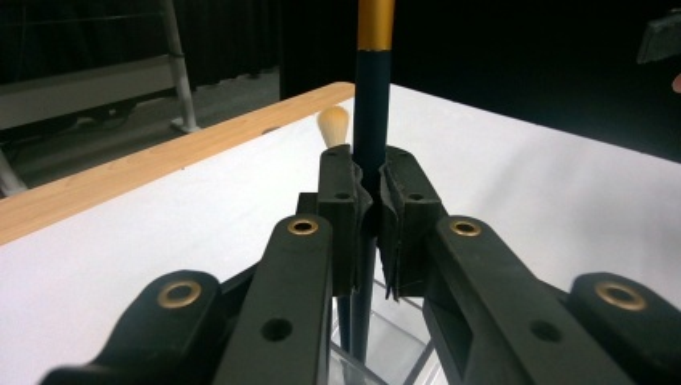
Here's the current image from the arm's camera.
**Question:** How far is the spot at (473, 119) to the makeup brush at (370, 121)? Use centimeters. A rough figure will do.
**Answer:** 46 cm

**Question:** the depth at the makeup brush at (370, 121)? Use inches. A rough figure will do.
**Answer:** 4 in

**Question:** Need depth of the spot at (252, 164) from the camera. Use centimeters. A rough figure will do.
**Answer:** 37 cm

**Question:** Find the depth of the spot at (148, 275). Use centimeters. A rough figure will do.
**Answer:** 24 cm

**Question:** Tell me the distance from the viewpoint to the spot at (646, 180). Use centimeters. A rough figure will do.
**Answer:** 39 cm

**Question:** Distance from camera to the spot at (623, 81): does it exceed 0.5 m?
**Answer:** yes

